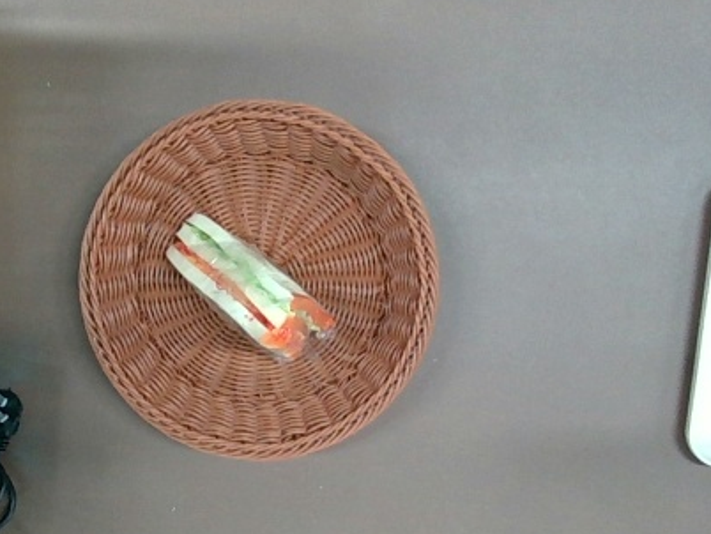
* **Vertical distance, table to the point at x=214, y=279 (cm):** 8.2
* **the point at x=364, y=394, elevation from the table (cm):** 4.7
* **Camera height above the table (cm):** 61.6
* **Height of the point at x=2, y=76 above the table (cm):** 0.0
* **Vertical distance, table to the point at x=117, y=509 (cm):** 0.0
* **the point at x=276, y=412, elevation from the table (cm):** 2.5
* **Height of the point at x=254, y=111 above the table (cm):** 5.6
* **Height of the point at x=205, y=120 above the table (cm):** 5.5
